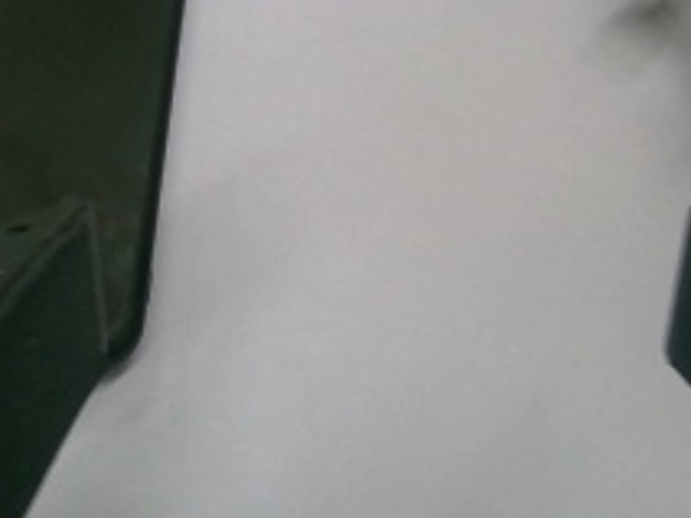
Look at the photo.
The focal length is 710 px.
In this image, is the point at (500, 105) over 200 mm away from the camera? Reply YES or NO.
YES.
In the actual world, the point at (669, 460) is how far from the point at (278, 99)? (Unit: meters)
About 0.169 m.
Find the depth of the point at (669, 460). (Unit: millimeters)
I'd estimate 230 mm.
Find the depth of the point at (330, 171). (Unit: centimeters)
It's roughly 21.8 cm from the lens.
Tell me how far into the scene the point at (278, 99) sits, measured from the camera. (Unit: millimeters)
222 mm.
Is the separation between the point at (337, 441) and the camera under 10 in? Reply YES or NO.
YES.
